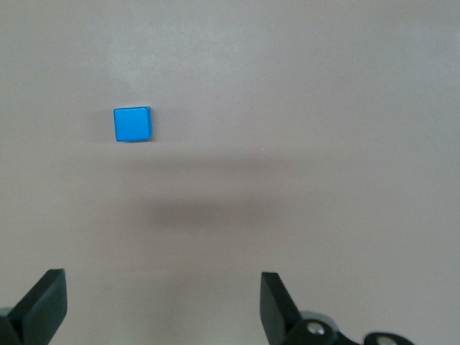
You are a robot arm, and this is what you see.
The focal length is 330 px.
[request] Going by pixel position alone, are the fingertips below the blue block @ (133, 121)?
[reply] yes
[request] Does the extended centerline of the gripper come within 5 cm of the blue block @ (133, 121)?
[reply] no
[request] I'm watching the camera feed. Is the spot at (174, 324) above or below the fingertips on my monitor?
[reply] below
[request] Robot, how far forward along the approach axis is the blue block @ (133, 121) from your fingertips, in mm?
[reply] around 341 mm
